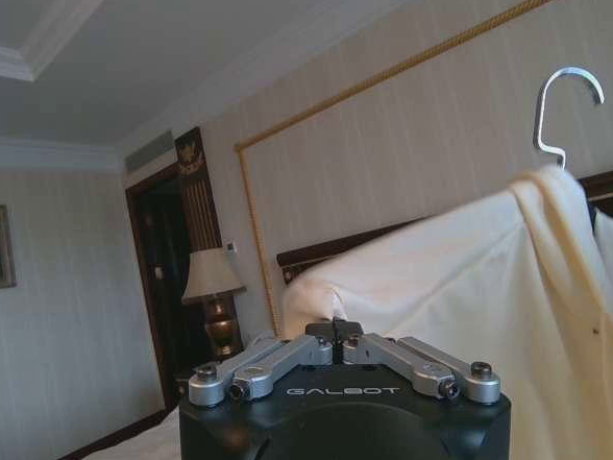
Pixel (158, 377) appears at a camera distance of 367 cm.
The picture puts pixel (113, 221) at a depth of 367 cm.
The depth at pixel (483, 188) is 190 cm.
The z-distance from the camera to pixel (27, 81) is 246 cm.
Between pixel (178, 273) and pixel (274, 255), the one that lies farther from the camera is pixel (178, 273).
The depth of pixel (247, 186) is 282 cm.
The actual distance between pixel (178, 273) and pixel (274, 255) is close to 150 cm.
